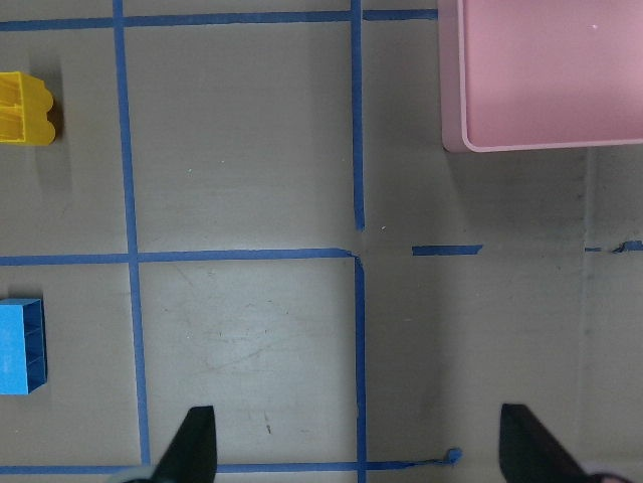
| the yellow block along-axis offset from the jaw tips | 28.5 cm. |
| side offset from the gripper to the yellow block | 29.0 cm left. |
